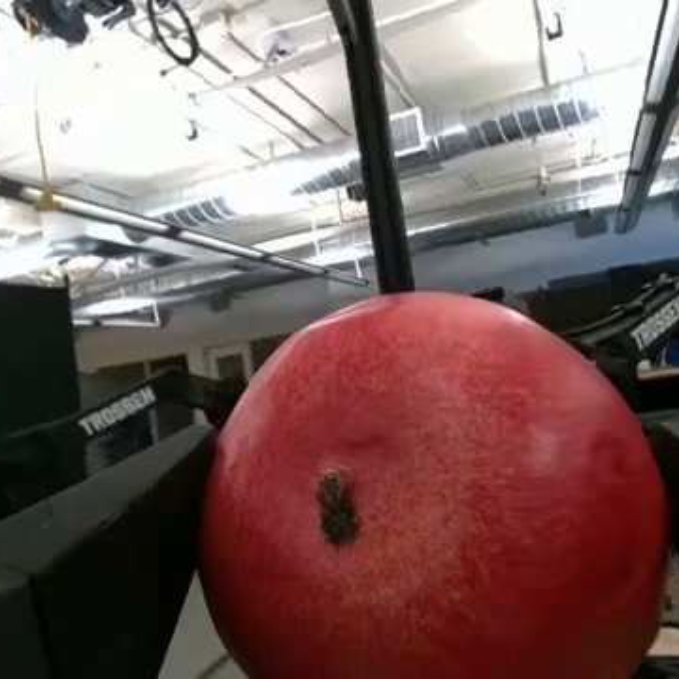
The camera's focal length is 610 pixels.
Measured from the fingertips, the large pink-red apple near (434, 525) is 0.031 m away.
